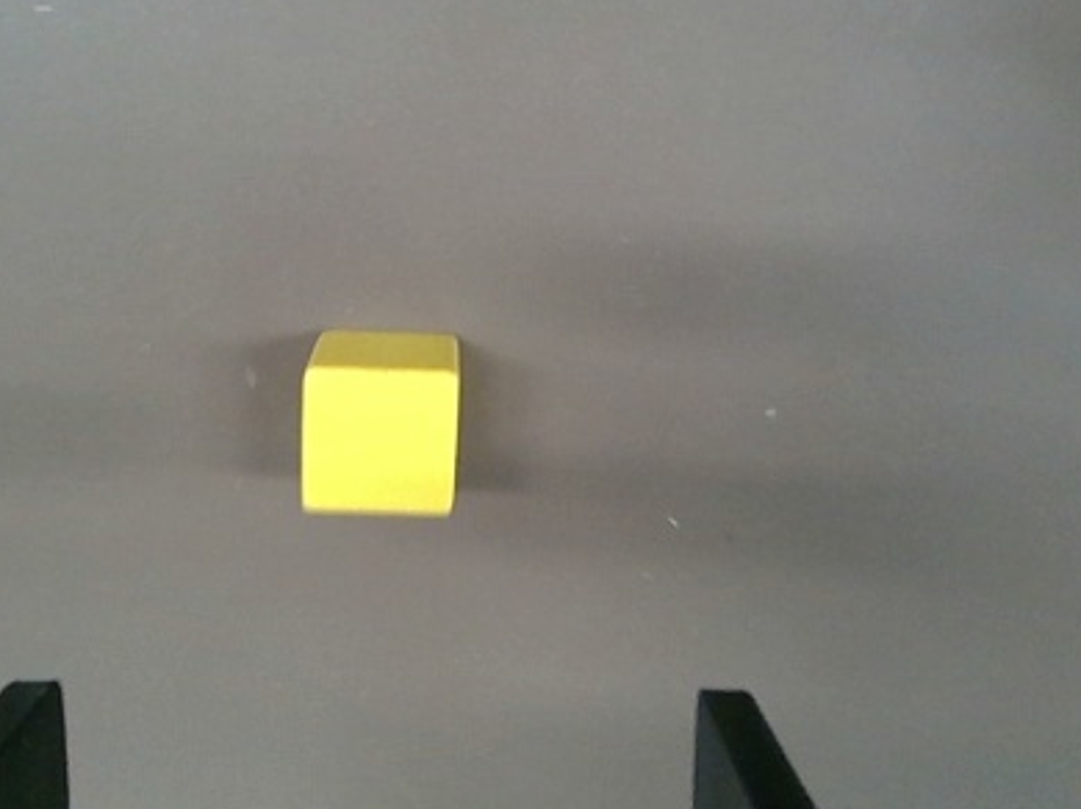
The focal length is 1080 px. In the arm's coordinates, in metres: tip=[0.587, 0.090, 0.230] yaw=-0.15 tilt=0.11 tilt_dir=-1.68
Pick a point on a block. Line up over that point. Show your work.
Block: at (378, 389)
Going straight down, the gripper lands at: (418, 386)
Error right in the image ≈ -0.012 m
Error up in the image ≈ 0.000 m
Image right, in the arm's axes = (cos(yaw), sin(yaw)) = (cos(-0.15), sin(-0.15)) = (0.989, -0.149)
Image up, in the arm's axes = (-sin(yaw), cos(yaw)) = (0.149, 0.989)
Move = error right × image right + error up × image up = -0.012 × (0.989, -0.149) + 0.000 × (0.149, 0.989) = (-0.012, 0.002) m
Goal = tip + move = (0.587, 0.090) + (-0.012, 0.002) = (0.575, 0.092) m
Length of the move = √((-0.012)² + 0.002²) = 0.012 m
Lined up before moving (within 0.02 m)? 0.012 < 0.02, so yes
